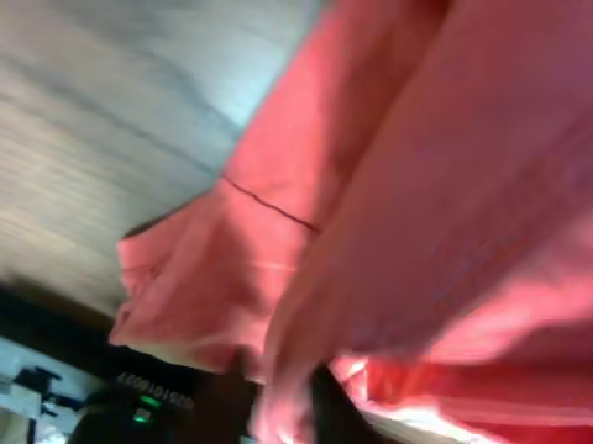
Compared with the jaws, the red fabric at (416, 112) is off to the right.
Projected onto the approach axis, the distance from the fingertips to the red fabric at (416, 112) comes to 2 inches.
From the hand camera's perspective, the red fabric at (416, 112) is offset from the gripper centerline by 2 inches up.
